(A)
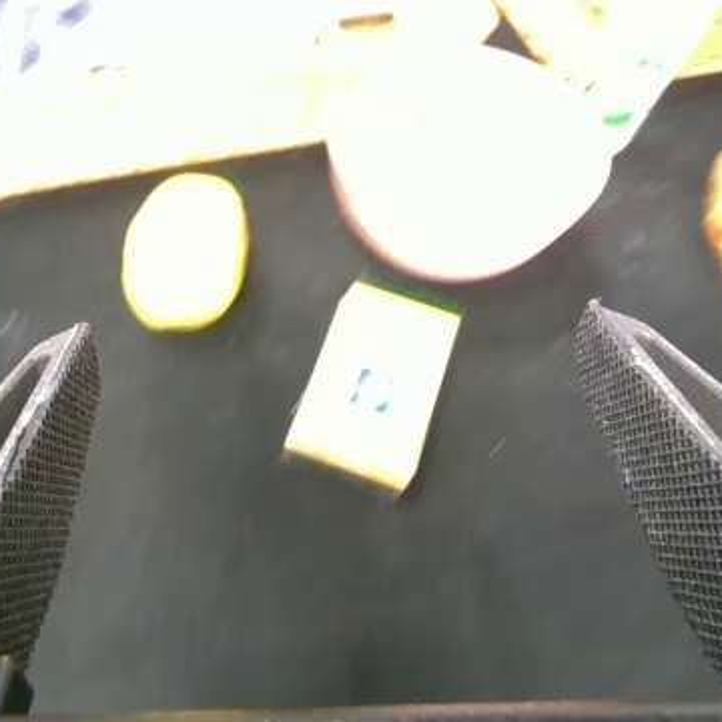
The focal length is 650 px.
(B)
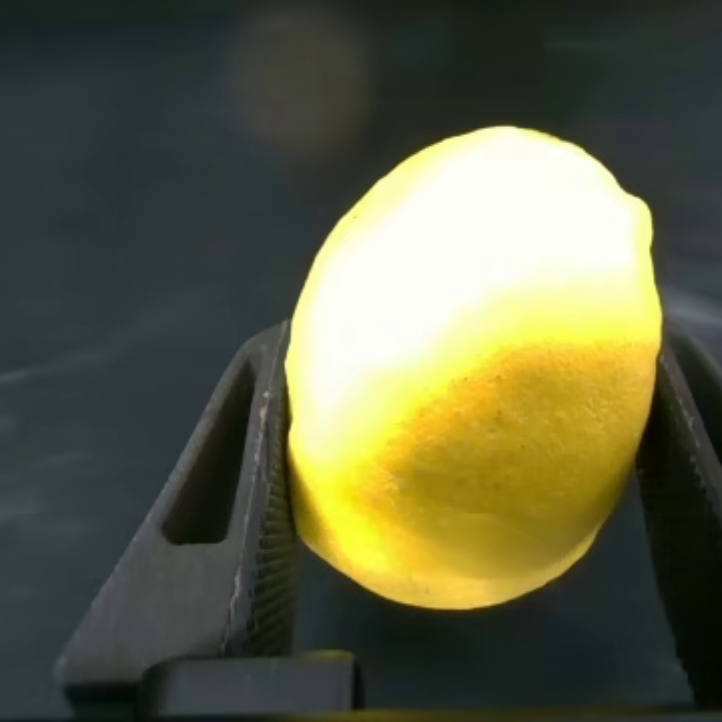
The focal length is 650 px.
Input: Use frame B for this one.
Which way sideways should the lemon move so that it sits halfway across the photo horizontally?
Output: Left.
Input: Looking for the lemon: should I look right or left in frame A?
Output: Left.
